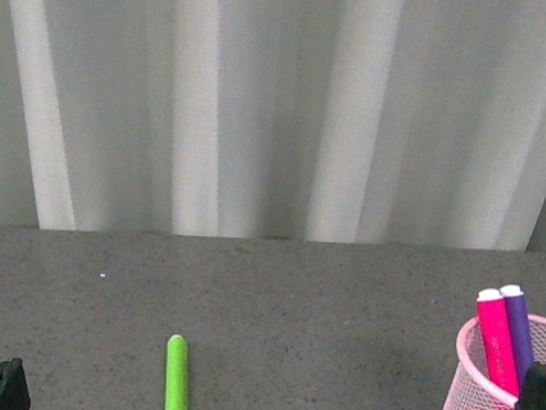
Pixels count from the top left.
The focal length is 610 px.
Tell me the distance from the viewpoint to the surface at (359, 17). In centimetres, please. 56.1cm
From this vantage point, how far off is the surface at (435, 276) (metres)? 0.629m
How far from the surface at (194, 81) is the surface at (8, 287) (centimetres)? 25.7cm
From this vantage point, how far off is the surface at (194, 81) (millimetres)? 574mm
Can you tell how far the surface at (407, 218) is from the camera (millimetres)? 697mm
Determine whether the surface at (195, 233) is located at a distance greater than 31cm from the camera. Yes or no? yes
